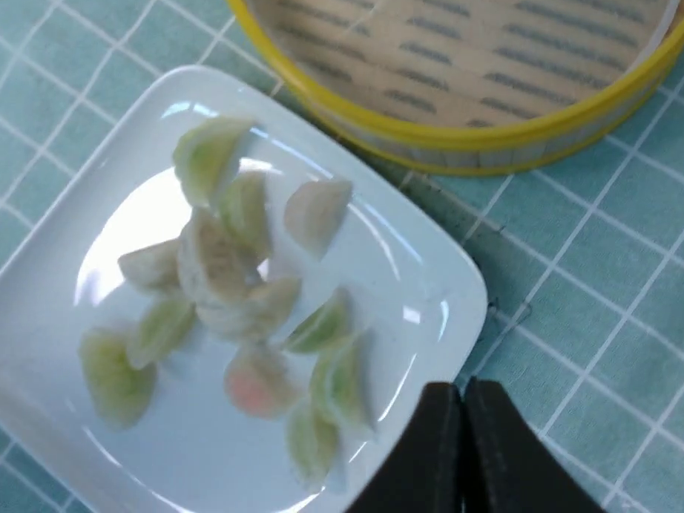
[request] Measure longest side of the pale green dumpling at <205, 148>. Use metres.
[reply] Approximately 0.05 m.
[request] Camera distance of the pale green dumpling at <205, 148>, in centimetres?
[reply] Approximately 38 cm.
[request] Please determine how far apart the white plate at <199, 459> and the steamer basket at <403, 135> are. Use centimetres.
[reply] Approximately 21 cm.
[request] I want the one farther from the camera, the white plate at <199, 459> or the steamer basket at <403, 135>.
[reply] The white plate.
